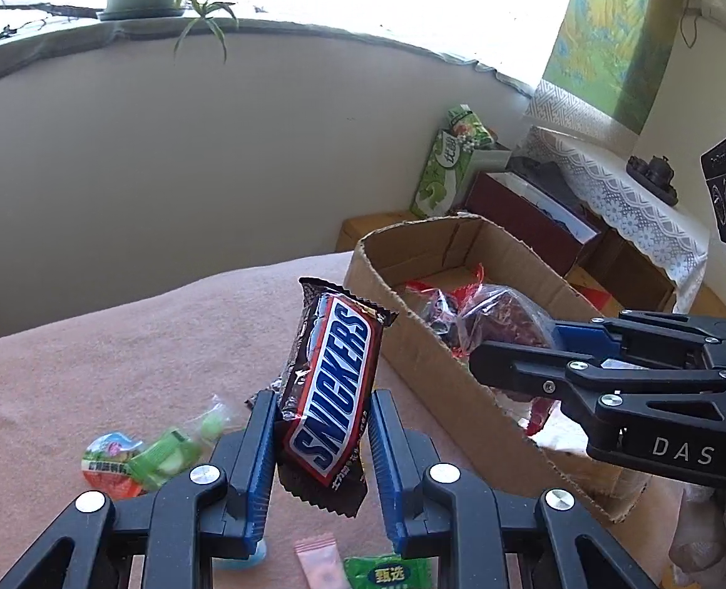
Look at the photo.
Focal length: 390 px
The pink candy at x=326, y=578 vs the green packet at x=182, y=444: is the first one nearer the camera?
yes
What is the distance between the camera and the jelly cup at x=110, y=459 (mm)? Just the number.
157
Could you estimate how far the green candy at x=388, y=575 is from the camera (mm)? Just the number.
162
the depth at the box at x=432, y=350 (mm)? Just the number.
221
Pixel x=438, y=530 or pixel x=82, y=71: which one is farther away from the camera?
pixel x=82, y=71
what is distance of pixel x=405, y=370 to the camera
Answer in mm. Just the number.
261
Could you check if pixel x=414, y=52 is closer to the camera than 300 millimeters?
no
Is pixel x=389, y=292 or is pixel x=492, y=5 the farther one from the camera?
pixel x=492, y=5
